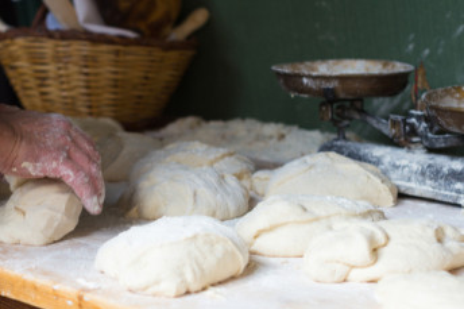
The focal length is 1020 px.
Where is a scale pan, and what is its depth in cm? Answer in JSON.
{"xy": [344, 77], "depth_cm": 159.6}
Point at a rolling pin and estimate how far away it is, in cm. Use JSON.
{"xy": [189, 24], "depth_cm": 216.3}
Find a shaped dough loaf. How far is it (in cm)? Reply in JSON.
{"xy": [173, 255], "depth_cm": 129.6}
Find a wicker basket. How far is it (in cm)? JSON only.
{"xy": [93, 72], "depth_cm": 203.1}
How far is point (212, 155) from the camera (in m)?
1.656
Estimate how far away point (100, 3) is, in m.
2.082
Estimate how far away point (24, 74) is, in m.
2.071
